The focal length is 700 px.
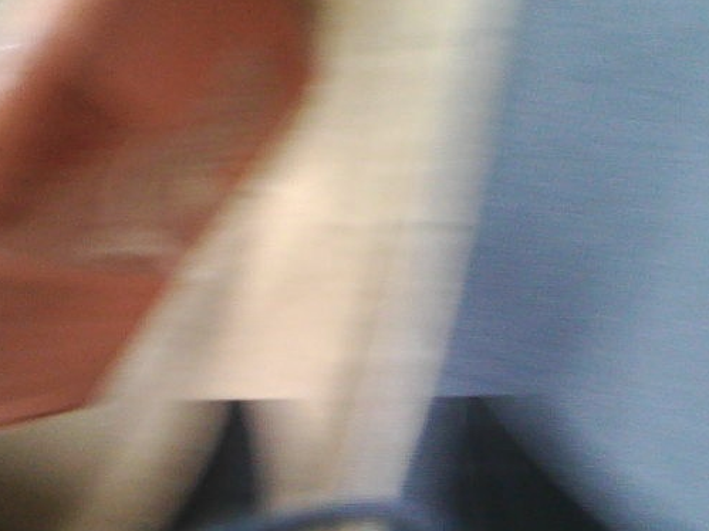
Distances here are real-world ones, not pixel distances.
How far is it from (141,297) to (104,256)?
0.037 meters

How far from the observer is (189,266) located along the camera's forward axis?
0.296 m

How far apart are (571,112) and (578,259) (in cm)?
5.9

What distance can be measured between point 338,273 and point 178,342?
0.239 ft

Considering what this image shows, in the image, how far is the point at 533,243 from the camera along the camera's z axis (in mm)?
275

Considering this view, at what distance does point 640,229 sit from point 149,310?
19.6 centimetres

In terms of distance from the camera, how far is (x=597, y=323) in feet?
0.886

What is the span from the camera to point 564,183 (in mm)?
277

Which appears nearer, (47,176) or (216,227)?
(47,176)

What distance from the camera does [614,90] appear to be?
279mm

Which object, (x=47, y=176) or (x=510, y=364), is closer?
(x=47, y=176)

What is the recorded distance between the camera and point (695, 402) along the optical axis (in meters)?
0.264

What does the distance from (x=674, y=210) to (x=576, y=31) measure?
8.1 cm

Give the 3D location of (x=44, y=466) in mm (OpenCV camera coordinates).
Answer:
(-126, 82, 289)

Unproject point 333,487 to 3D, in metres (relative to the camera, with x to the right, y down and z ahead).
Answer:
(-0.008, 0.081, 0.258)

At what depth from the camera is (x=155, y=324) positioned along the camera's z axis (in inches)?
11.63

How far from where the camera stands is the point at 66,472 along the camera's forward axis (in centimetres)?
28.8

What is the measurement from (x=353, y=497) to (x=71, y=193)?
0.478ft

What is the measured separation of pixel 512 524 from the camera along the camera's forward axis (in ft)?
0.271

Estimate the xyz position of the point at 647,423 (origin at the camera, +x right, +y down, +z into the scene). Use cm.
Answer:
(10.9, 5.9, 26.5)
